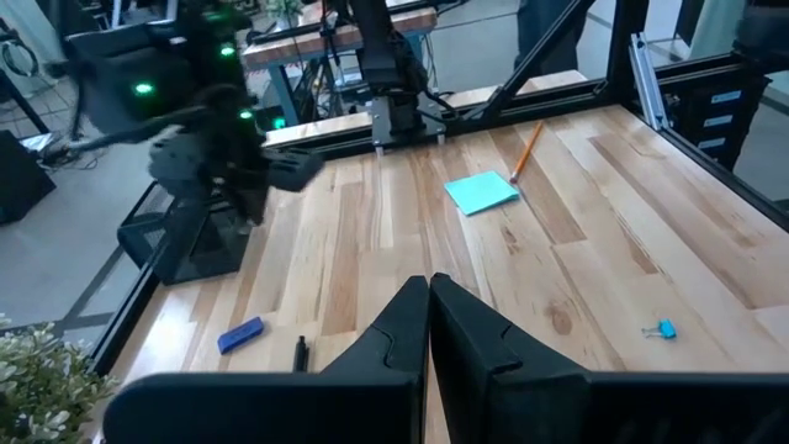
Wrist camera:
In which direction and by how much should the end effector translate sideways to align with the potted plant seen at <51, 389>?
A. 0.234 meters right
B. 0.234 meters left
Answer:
B. 0.234 meters left
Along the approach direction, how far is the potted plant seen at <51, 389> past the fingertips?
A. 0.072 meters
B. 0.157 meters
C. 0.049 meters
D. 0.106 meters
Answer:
D. 0.106 meters
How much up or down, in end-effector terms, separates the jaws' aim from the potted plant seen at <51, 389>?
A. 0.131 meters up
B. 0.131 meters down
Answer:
B. 0.131 meters down
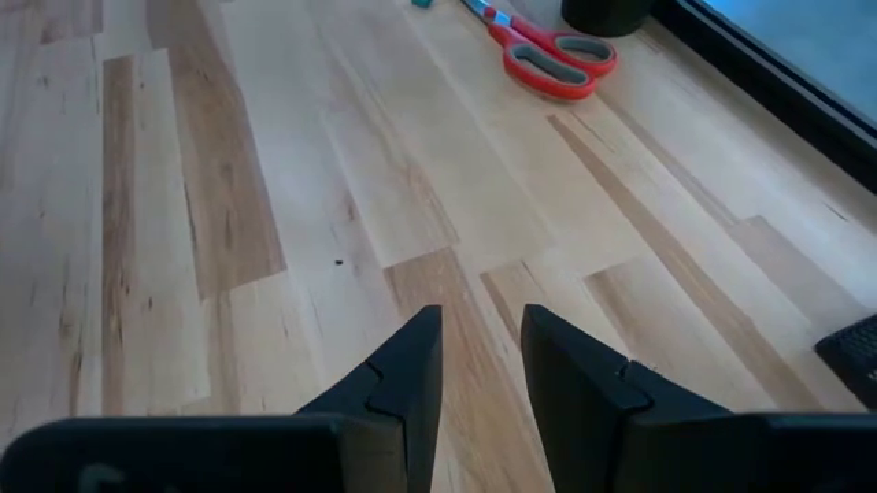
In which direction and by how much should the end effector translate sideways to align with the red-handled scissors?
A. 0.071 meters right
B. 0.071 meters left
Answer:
A. 0.071 meters right
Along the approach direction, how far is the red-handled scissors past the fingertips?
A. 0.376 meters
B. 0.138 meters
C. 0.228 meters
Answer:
C. 0.228 meters
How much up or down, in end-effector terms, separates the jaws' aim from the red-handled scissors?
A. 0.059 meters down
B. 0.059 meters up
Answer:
B. 0.059 meters up
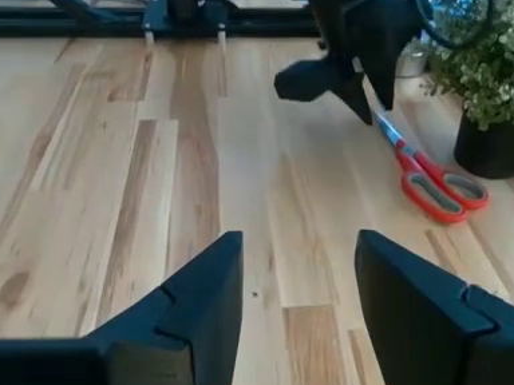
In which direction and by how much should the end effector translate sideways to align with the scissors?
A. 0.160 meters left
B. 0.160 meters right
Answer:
B. 0.160 meters right
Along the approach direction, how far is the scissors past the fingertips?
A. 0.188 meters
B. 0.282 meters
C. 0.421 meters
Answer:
B. 0.282 meters
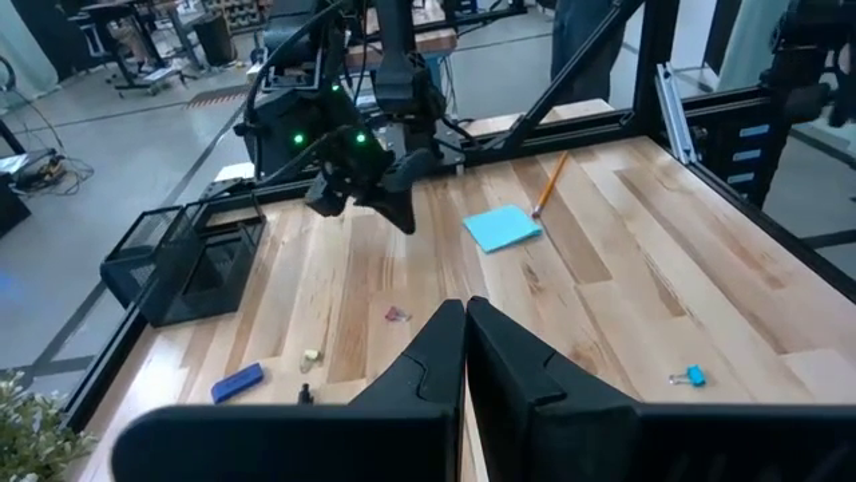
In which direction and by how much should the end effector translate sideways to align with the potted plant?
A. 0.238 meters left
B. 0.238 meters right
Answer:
A. 0.238 meters left
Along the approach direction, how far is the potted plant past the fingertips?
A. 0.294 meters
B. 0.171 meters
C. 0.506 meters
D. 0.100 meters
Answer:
D. 0.100 meters
